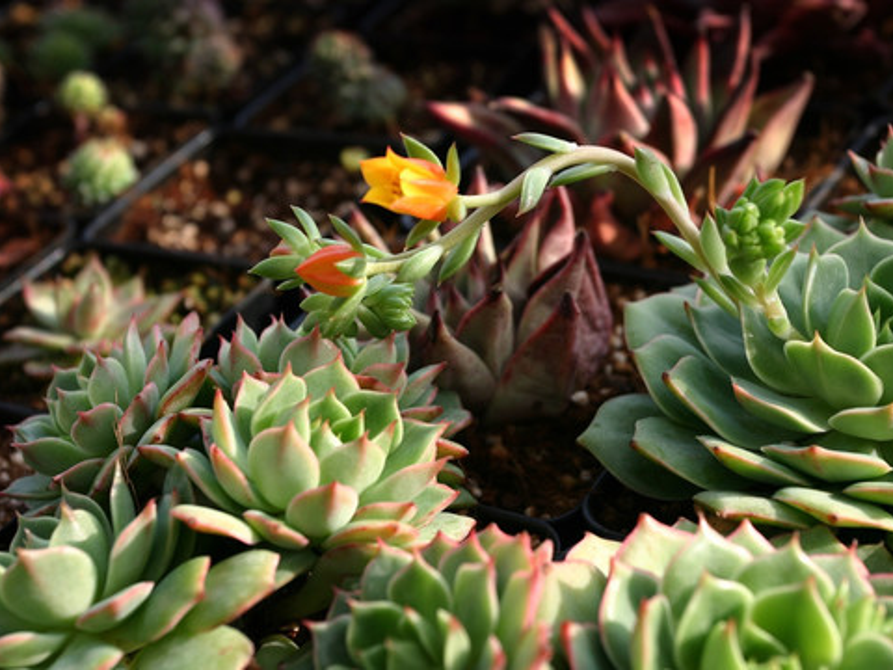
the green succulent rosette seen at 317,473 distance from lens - 37 cm
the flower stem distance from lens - 39 cm
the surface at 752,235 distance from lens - 38 cm
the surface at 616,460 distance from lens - 42 cm
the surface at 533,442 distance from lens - 47 cm
